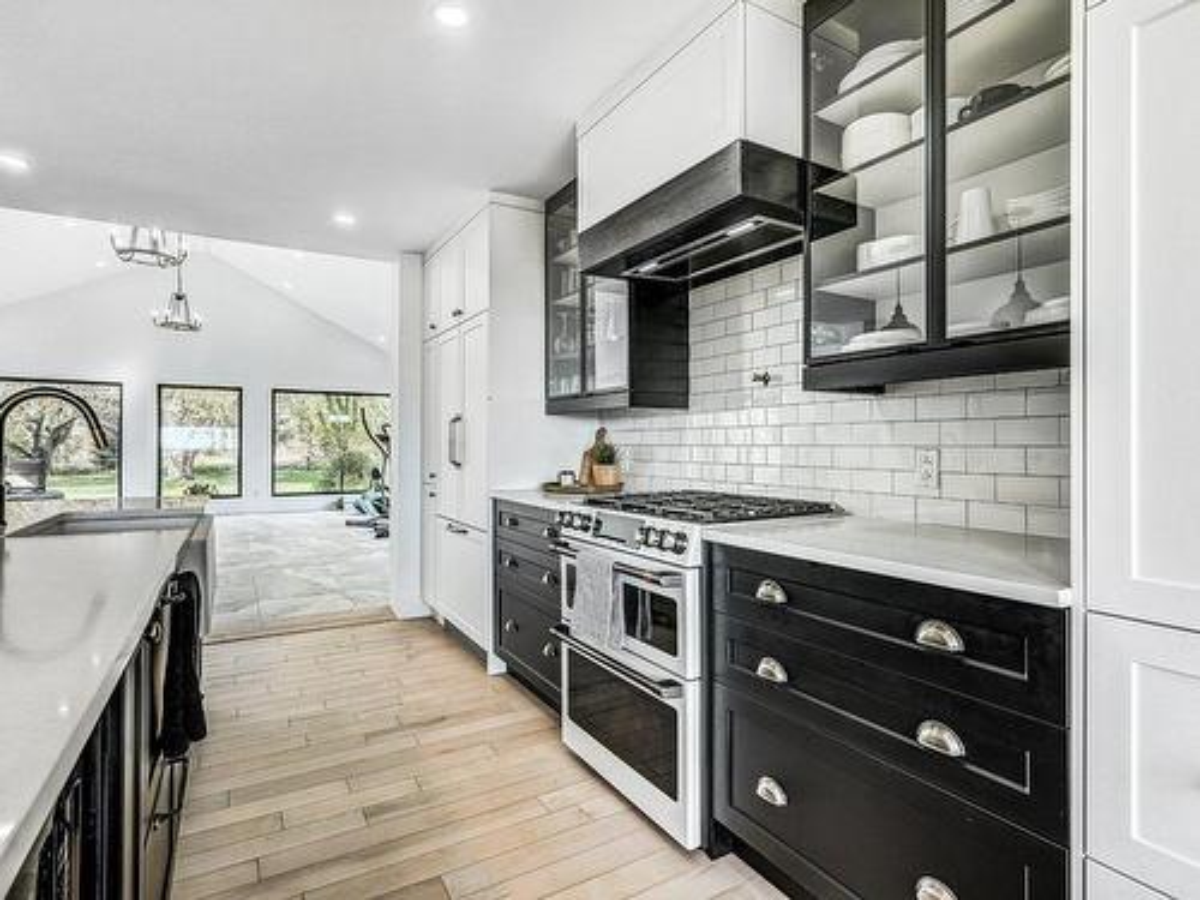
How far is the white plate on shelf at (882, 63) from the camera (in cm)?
187.0
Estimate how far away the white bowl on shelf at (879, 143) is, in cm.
189.5
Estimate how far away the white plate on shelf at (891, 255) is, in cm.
182.3
